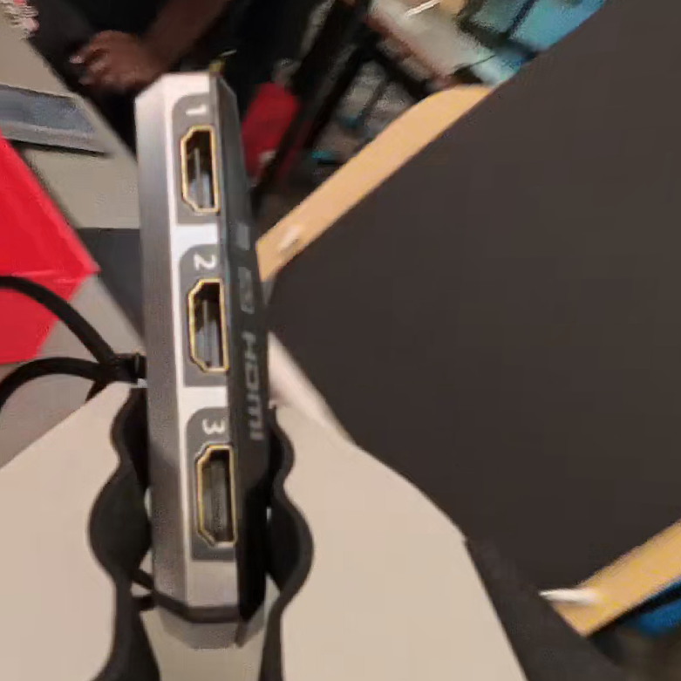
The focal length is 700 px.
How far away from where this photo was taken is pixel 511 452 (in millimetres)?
447

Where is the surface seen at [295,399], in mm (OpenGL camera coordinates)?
(-33, -44, -472)

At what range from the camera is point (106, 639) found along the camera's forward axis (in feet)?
0.226

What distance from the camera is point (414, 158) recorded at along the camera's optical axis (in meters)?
0.529

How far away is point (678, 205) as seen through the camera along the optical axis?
487 mm

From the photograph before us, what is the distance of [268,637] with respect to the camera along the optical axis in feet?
0.241

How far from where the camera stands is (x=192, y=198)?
119 mm

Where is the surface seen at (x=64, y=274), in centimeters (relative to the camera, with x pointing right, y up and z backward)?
(-20.6, 4.5, -50.7)

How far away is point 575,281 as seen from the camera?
0.479 metres

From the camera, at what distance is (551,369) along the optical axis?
1.512 feet

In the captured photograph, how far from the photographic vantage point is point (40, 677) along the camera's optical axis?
63 mm

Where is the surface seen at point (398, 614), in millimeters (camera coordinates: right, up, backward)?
(6, -32, -80)
